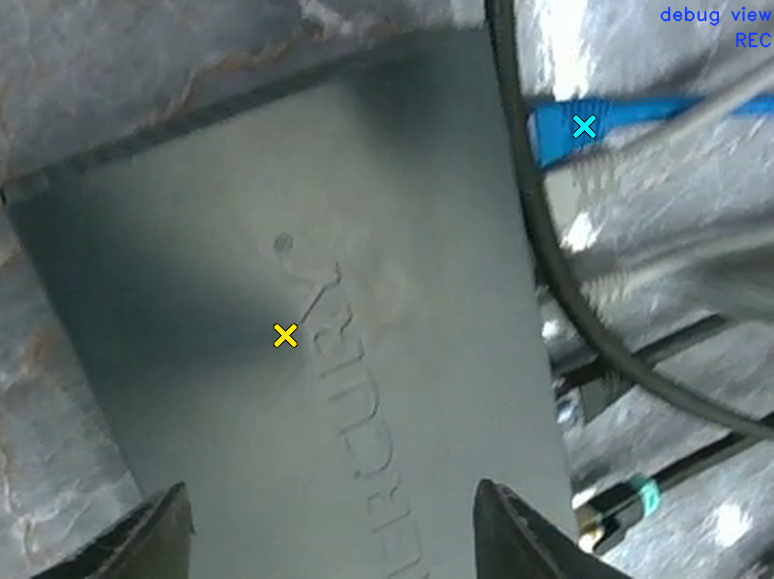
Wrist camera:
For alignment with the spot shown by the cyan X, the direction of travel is right.
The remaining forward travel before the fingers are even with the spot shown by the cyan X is 9.5 cm.
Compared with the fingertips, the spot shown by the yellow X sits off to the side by 1.0 cm left.
